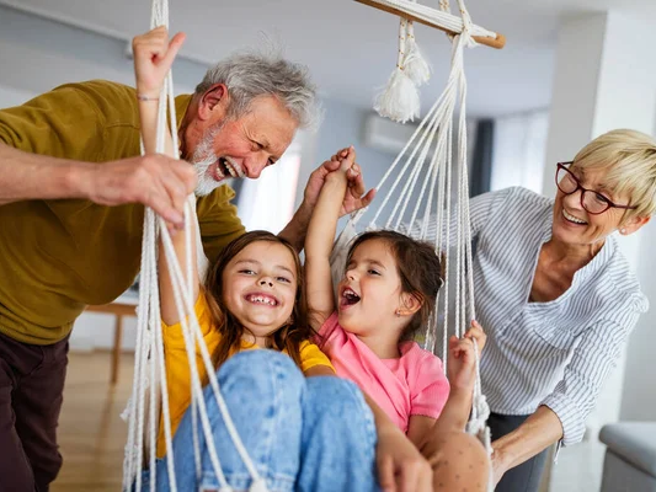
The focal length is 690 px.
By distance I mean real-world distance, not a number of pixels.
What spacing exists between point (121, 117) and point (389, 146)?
5.24 m

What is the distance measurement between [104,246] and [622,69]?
330cm

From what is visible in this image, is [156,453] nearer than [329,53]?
Yes

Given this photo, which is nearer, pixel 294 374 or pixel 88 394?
pixel 294 374

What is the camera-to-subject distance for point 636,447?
2236 millimetres

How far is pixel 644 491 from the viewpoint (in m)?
2.18

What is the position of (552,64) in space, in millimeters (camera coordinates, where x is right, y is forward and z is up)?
(1515, 4702, 1228)

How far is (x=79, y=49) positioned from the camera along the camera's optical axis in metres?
5.19

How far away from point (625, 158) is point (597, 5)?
2.56 meters

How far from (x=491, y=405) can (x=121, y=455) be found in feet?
5.95

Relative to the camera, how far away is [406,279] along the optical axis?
1593 mm

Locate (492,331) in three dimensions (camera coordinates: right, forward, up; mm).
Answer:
(419, 1763, -217)

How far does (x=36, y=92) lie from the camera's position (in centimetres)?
503

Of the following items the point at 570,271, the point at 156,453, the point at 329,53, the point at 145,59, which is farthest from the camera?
the point at 329,53

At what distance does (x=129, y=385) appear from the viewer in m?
4.46

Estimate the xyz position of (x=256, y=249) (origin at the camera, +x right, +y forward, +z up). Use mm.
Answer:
(-155, 1497, -7)

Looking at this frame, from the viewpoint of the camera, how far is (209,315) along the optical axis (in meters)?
1.40

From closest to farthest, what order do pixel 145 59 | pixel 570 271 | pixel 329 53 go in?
pixel 145 59 < pixel 570 271 < pixel 329 53

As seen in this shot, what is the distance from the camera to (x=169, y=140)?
118 centimetres

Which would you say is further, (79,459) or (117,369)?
(117,369)

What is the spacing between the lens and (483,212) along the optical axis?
1824mm

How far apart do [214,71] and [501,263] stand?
33.5 inches
